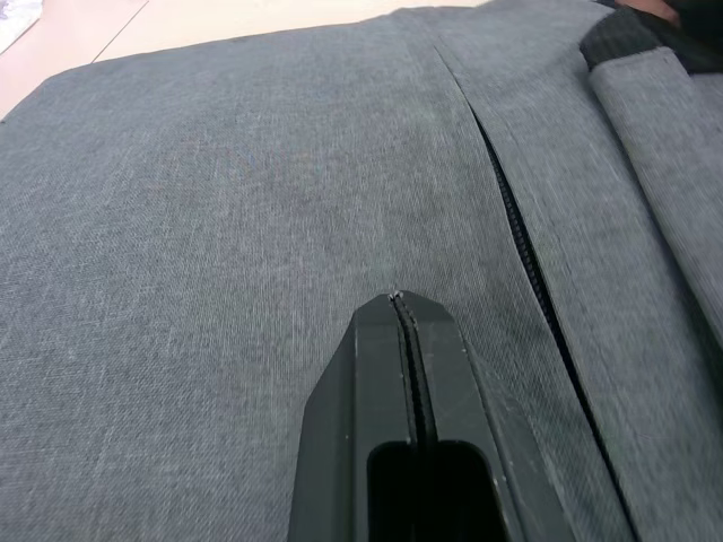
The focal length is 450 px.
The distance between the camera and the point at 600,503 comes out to 71 millimeters.
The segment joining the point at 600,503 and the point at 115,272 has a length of 119 millimeters.
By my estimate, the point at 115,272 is 117 millimeters from the camera.
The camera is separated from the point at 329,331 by 98 millimeters.
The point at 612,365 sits 80 millimeters from the camera.
